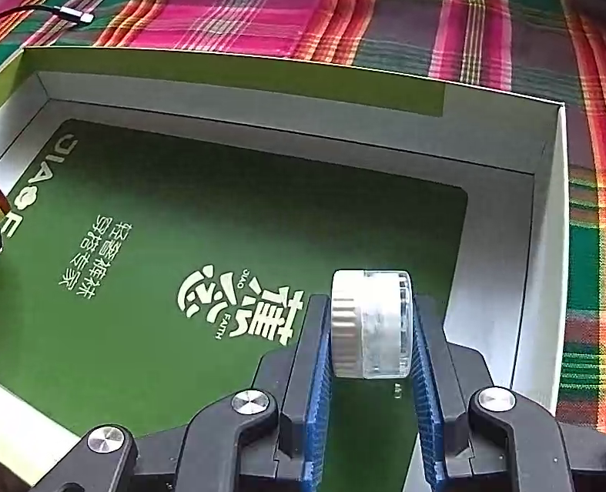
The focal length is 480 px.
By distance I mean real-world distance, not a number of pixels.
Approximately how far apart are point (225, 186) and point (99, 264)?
5.4 centimetres

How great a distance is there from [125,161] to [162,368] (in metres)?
0.091

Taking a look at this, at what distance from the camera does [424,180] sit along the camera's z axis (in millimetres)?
160

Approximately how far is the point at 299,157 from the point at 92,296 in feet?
0.296

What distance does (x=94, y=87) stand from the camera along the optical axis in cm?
19.8

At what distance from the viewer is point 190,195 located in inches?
6.70

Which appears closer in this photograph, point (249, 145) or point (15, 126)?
point (249, 145)

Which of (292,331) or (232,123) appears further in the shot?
(232,123)

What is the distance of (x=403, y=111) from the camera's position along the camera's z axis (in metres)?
0.150

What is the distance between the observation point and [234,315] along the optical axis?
0.143 m

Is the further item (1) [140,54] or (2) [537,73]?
(2) [537,73]

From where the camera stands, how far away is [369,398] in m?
0.125

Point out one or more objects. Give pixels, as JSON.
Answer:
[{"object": "small clear jar", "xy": [371, 322]}, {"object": "open box", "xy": [547, 213]}]

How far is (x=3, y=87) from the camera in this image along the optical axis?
0.189 meters

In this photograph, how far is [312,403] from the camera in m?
0.084

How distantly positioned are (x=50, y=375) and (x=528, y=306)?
151mm

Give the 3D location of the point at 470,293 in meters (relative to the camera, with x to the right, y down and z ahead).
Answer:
(0.049, 0.015, 0.135)

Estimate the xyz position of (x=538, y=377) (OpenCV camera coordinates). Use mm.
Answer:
(54, 32, 98)
